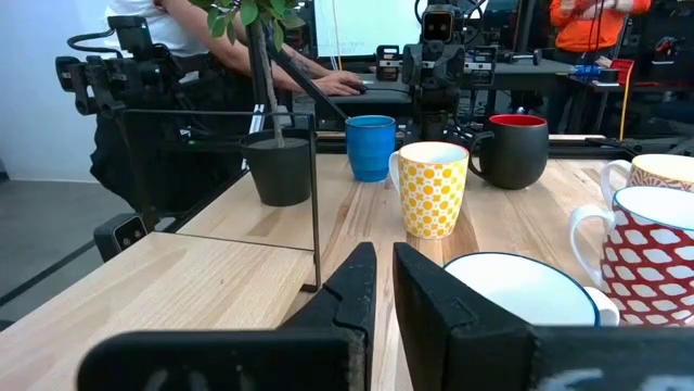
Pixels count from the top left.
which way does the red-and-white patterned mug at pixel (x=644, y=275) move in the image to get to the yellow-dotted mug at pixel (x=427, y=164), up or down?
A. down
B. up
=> B
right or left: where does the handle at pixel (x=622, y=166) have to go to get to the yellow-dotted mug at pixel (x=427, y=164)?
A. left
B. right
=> A
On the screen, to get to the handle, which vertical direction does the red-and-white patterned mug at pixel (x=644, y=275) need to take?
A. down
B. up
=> B
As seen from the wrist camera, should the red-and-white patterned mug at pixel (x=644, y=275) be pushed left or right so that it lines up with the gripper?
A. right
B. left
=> B
